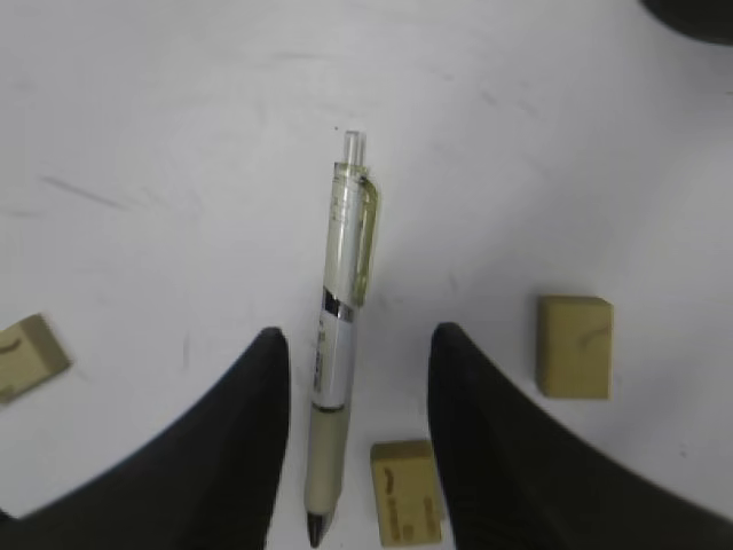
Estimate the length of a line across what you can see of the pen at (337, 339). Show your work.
Actual size ~ 1.3 cm
Opposite edges: (319, 337), (355, 341)
Size in the image = sqrt((355 - 319)**2 + (341 - 337)**2) = 36 px
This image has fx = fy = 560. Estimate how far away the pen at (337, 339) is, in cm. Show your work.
Depth = focal length * actual size / size in the image = 560 * 1.3 / 36 = 20.2 cm
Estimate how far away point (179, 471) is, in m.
0.07
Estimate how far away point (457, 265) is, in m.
0.20
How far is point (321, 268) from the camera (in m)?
0.20
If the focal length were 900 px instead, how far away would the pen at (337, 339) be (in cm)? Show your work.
Depth = focal length * actual size / size in the image = 900 * 1.3 / 36 = 32.5 cm
